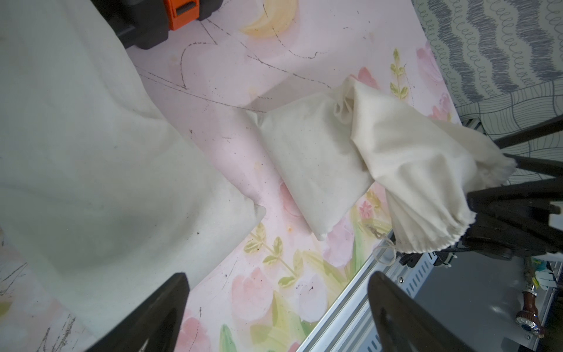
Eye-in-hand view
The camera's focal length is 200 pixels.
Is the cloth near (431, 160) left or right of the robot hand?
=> right
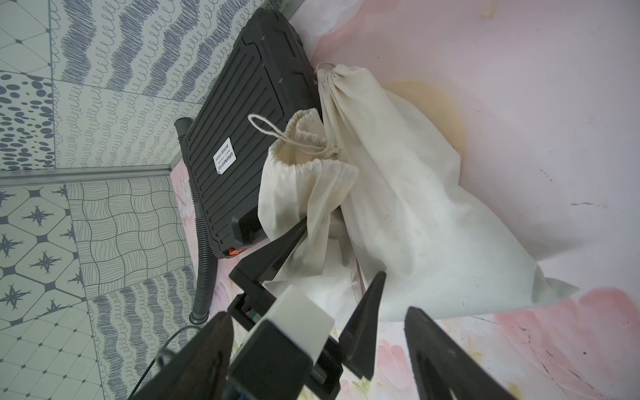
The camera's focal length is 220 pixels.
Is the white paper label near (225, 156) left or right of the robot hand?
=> left
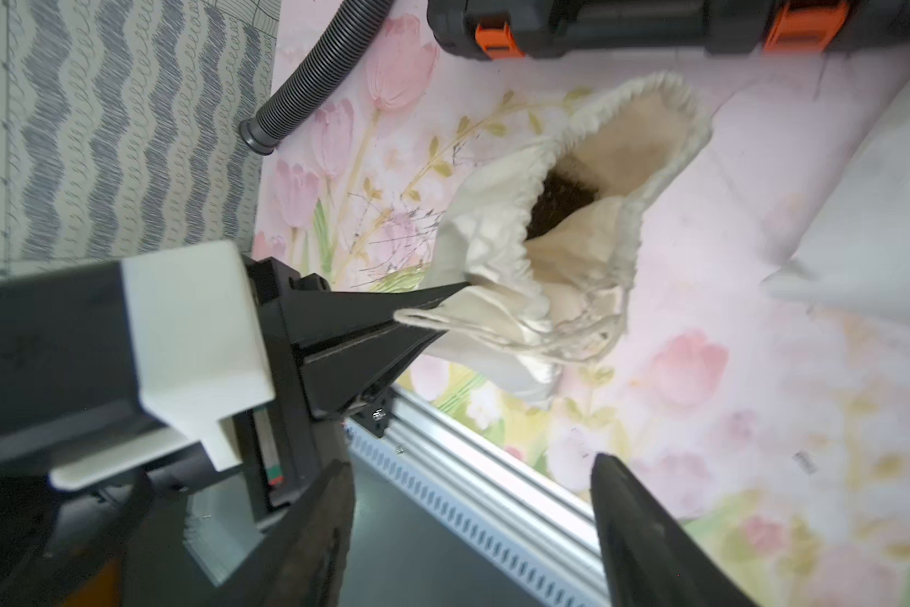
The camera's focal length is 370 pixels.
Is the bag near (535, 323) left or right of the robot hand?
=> right
